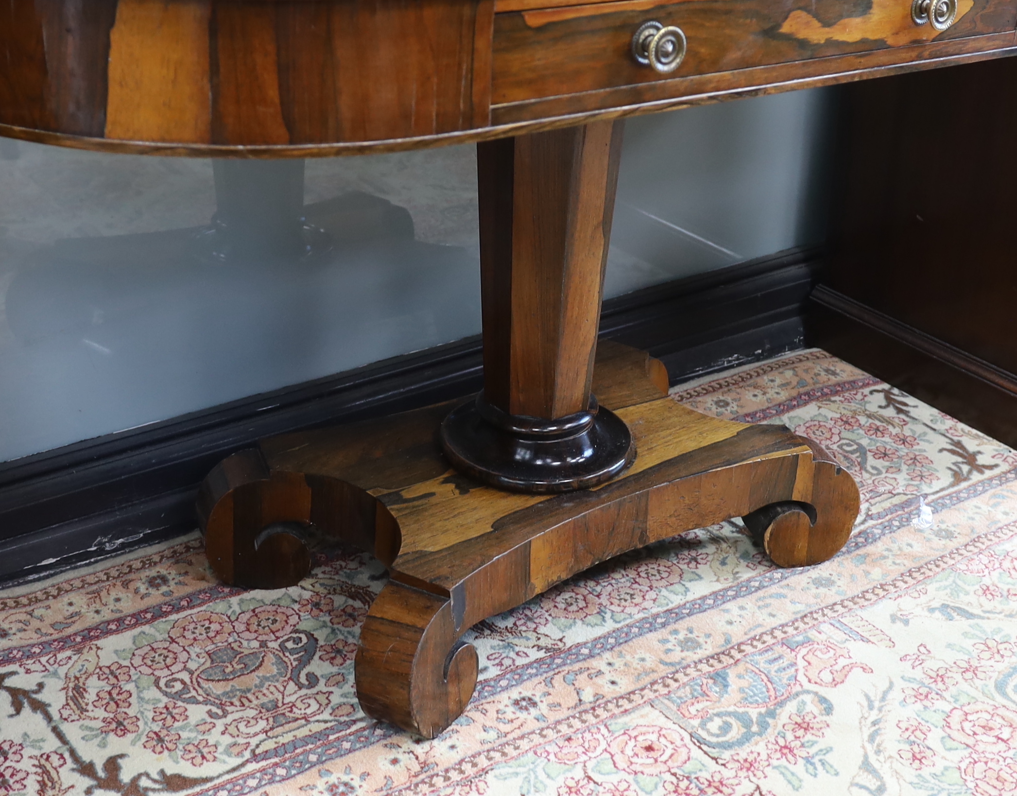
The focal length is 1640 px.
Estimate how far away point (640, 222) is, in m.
1.955
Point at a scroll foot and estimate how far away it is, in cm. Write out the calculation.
Position in the image: (414, 662)
Endpoints: (398, 582), (428, 737)
Size in pixels = √((428 − 398)² + (737 − 582)²) = 158 px
Actual size ≈ 13.2 cm
Distance from the camera = focal length × actual size / size in pixels = 1640 × 13.2 / 158 = 137.0 cm
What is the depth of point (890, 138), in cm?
197.9
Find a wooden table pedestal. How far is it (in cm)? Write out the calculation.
Position in the image: (519, 451)
Endpoints: (239, 583), (661, 365)
Size in pixels = √((661 − 239)² + (583 − 365)²) = 475 px
Actual size ≈ 44.2 cm
Distance from the camera = focal length × actual size / size in pixels = 1640 × 44.2 / 475 = 152.6 cm
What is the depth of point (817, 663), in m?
1.499
